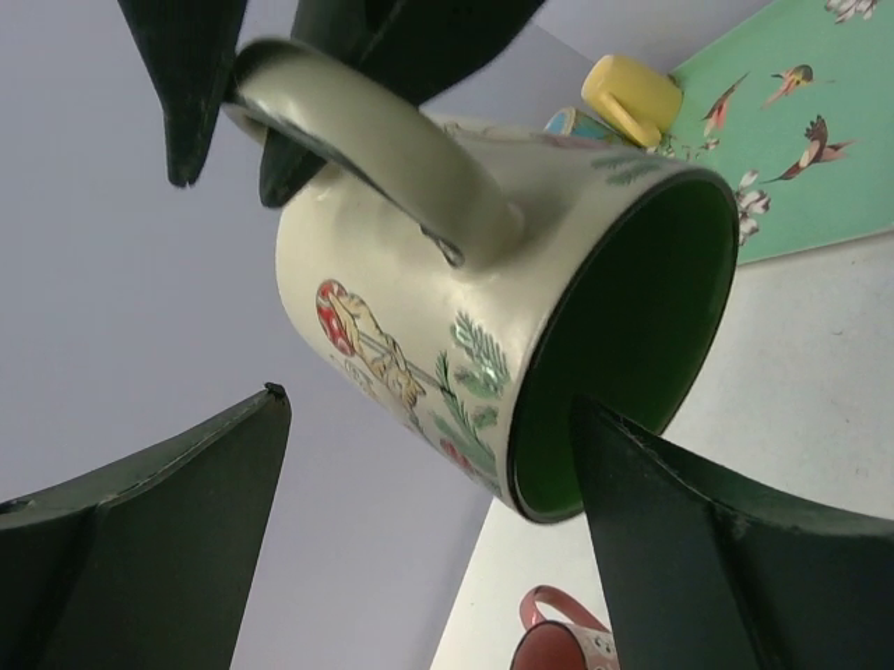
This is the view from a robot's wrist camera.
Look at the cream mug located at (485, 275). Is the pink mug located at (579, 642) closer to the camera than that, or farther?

farther

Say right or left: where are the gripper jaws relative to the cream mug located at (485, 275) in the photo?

left

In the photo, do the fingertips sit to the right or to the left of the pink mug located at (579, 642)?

left

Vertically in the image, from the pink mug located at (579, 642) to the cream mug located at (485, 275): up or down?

up

